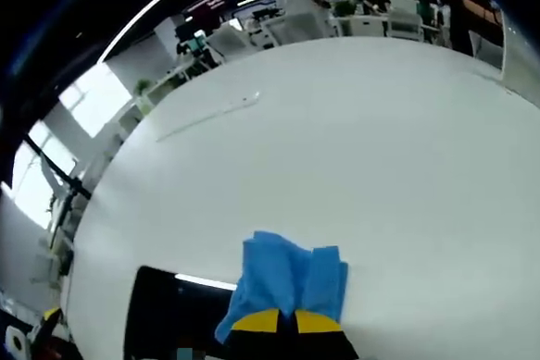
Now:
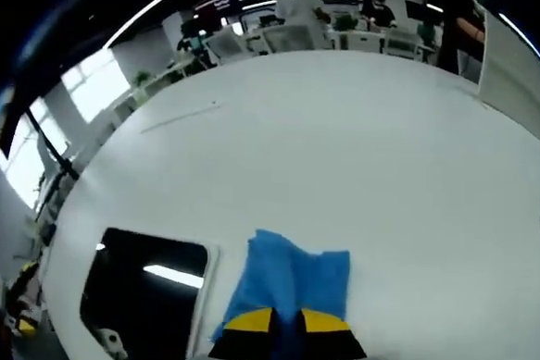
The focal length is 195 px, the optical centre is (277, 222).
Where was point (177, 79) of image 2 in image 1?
[180, 83]
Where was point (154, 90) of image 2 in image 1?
[158, 97]
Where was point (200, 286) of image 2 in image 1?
hidden
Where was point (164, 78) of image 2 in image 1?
[166, 83]
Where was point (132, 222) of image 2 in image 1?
[176, 260]
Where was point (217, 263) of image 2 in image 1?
hidden
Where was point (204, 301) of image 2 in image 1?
out of view
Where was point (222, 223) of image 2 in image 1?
hidden
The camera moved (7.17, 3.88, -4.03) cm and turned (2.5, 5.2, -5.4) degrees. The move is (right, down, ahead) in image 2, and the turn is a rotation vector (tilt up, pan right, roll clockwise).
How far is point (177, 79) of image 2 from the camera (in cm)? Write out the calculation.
Same point in image 1: (180, 83)
Lens distortion: too large to triangulate
Depth: about 293.8 cm
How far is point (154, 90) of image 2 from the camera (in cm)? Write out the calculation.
Same point in image 1: (158, 97)
Lens distortion: too large to triangulate
Depth: about 249.6 cm
